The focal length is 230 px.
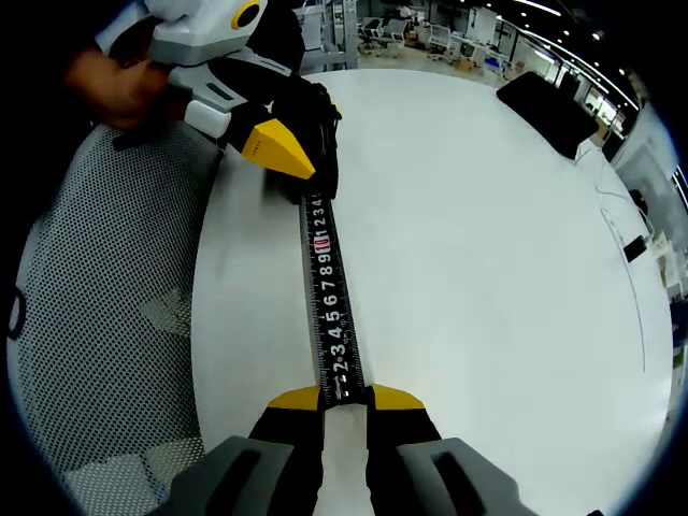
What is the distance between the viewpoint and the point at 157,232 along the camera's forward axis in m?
0.155

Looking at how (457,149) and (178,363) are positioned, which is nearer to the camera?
(178,363)

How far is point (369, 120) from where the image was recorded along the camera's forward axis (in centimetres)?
23.5

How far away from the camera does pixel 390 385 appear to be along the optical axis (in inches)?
5.01

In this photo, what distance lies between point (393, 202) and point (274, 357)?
5.89 inches

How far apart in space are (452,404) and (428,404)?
17 millimetres

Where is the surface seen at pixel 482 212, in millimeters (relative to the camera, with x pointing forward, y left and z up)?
(177, -124, 55)

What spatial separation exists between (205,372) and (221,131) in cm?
16.6

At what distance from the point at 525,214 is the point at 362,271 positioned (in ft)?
0.607

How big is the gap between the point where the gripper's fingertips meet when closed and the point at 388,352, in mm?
27

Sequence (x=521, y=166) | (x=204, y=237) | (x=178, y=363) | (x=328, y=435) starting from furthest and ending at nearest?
(x=521, y=166) > (x=204, y=237) > (x=178, y=363) > (x=328, y=435)

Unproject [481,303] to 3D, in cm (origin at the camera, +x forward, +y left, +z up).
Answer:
(14.5, -9.8, -2.3)

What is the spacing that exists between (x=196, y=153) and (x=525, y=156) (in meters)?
0.443

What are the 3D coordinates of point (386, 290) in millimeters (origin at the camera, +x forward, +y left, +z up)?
(152, -27, -13)

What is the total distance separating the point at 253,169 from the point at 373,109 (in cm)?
18.1

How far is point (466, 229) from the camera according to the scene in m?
0.170

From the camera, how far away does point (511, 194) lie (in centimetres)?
18.8

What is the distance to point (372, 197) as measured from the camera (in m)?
0.183

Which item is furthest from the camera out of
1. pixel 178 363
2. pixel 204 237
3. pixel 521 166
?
pixel 521 166

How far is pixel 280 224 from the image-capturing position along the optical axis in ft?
0.579

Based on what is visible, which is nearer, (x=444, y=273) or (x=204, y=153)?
(x=444, y=273)

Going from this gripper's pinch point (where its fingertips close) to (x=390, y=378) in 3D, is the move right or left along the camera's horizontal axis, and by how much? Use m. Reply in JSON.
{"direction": "right", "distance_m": 0.023}

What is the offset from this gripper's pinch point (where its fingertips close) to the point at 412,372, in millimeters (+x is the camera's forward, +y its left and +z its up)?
(4, -37, -2)

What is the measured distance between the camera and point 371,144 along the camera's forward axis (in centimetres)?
21.4

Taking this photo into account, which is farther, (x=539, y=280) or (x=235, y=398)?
(x=539, y=280)

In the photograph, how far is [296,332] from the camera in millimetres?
142

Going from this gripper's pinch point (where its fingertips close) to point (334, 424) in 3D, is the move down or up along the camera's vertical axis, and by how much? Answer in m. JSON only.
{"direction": "down", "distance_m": 0.032}
